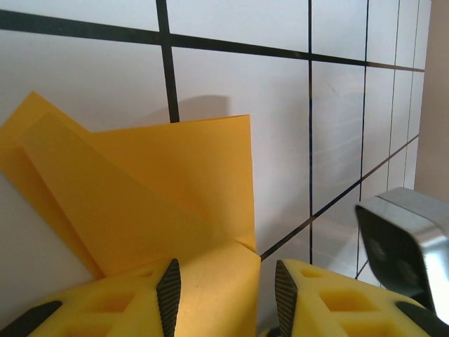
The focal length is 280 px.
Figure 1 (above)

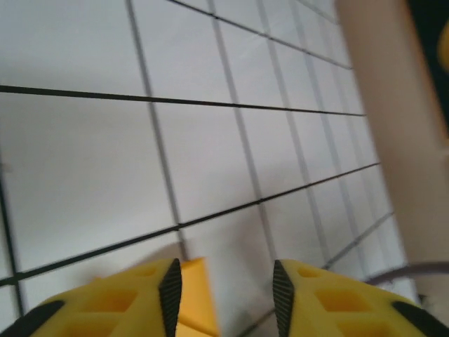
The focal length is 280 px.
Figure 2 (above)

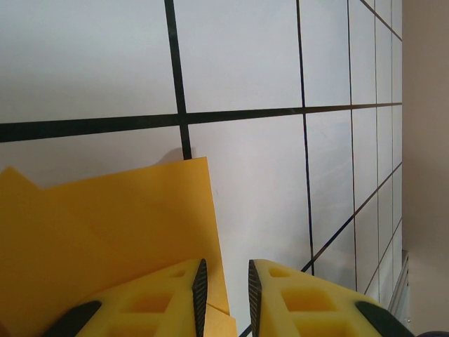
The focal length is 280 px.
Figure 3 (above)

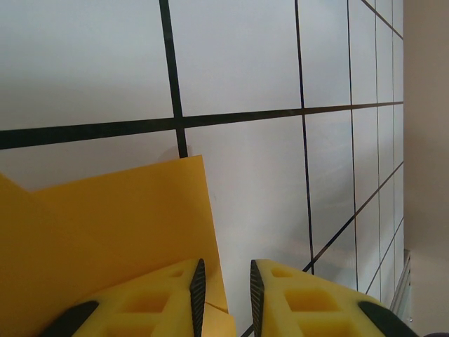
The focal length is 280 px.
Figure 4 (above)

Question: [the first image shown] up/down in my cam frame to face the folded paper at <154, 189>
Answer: Up in the wrist-cam view.

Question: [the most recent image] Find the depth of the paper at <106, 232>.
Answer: Looks like 7.3 centimetres.

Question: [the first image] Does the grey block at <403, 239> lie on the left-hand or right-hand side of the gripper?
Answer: Hmm, right.

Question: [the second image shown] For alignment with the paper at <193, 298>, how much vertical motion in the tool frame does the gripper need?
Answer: The paper at <193, 298> is 9.3 centimetres down.

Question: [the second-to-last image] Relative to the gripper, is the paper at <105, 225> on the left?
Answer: Yes

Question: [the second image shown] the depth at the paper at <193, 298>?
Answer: 19.2 centimetres, roughly.

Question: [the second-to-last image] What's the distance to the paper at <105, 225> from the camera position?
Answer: I'd say 7.2 centimetres.

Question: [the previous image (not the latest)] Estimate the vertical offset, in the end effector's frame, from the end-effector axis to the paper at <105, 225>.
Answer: Roughly 2.7 centimetres up.

